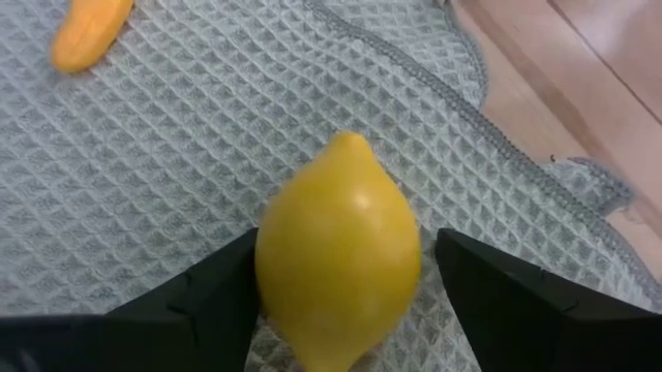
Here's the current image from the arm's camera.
**Is the gripper lined up with the grey cloth at 156,186 to within 4.5 cm? (Y/N)**
N.

**how far to the lemon at 338,248 from the fingertips
Report lengths in cm. Roughly is fine.**
4

